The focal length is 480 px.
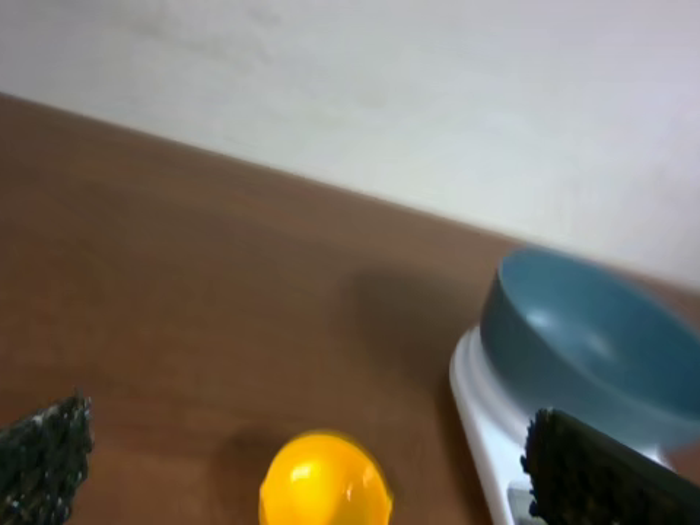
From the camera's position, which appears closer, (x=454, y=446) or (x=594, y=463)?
(x=594, y=463)

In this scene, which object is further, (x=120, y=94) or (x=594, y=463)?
(x=120, y=94)

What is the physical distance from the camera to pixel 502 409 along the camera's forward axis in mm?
327

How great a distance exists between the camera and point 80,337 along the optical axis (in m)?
0.294

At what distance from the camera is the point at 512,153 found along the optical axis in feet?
2.060

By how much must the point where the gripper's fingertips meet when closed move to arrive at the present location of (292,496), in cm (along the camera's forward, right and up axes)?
(14.5, -2.2, -8.6)

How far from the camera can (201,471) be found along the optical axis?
253mm

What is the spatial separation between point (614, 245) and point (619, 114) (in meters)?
0.201

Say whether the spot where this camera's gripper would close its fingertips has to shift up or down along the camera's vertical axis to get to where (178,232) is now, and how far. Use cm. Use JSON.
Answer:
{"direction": "up", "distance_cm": 6.1}

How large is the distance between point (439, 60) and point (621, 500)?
559 millimetres

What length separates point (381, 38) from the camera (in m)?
0.540

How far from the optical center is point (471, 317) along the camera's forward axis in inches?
18.92

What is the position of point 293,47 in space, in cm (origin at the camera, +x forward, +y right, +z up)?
(53.6, -6.5, 24.6)

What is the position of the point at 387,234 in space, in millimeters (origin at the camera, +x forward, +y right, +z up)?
(569, 43, 34)

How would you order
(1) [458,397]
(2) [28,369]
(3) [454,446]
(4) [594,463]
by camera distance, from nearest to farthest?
(4) [594,463] < (2) [28,369] < (3) [454,446] < (1) [458,397]

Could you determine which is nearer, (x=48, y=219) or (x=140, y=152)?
(x=48, y=219)

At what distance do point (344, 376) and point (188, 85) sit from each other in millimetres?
403

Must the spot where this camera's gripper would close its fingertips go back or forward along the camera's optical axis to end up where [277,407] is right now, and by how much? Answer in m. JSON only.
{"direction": "forward", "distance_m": 0.211}

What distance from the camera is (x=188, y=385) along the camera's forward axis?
294 millimetres

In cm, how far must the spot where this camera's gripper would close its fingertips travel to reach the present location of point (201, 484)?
18.8

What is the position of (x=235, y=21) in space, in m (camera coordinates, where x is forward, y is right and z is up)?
(0.516, -0.128, 0.268)

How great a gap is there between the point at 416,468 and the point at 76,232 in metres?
0.319

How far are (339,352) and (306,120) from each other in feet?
1.079

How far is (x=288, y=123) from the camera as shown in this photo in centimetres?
58.3

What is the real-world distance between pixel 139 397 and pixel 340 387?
13.6cm

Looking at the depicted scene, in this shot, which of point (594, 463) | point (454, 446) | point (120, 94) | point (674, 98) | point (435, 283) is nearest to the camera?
point (594, 463)

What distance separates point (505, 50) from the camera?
1.828ft
